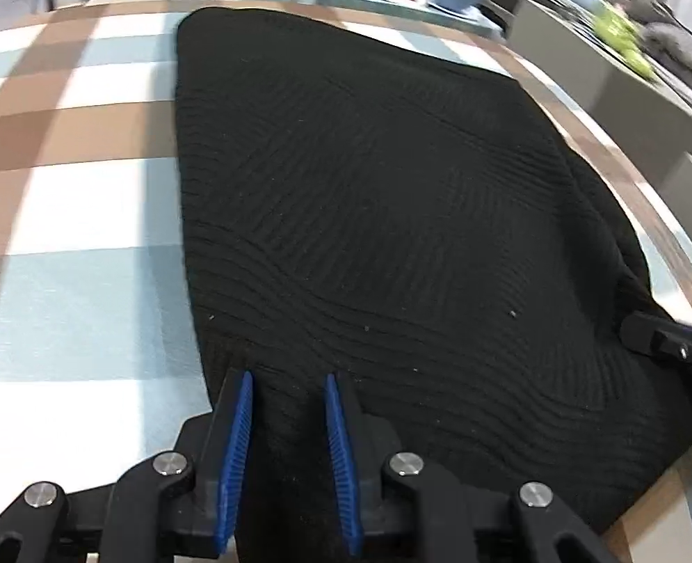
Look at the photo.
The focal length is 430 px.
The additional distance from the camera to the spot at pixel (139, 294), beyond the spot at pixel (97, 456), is 4.2 centimetres.
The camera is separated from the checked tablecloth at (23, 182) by 17.4 centimetres.
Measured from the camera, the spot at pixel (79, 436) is 11.6 centimetres away.
